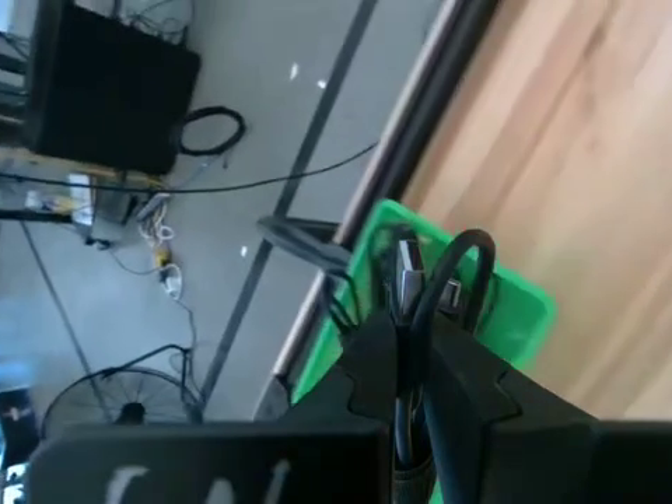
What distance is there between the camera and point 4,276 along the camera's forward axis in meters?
4.149

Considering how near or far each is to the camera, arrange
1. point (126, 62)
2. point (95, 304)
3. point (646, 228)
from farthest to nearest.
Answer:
point (95, 304), point (126, 62), point (646, 228)

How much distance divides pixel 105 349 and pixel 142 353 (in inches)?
18.01

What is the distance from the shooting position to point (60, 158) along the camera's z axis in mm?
1888

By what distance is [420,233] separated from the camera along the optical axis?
241 millimetres

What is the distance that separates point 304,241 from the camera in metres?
0.334

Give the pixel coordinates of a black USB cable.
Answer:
[438, 273]

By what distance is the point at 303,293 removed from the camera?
1.609m

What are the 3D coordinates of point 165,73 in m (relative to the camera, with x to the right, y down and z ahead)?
(-0.731, -0.771, 2.015)

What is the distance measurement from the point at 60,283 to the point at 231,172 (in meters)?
2.042

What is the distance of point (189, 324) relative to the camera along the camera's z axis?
6.910 feet

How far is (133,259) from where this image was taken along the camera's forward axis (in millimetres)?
2509

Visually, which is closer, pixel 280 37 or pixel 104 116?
pixel 280 37

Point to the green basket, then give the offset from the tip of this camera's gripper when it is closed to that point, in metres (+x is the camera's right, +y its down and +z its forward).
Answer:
[513, 321], offset (0.083, 0.020, 0.144)

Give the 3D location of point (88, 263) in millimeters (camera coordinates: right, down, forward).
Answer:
(-1527, 75, 2919)

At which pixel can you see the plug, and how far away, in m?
(406, 311), 0.104 m

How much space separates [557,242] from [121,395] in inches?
79.75

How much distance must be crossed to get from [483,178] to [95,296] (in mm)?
3009

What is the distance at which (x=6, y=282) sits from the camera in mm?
4115
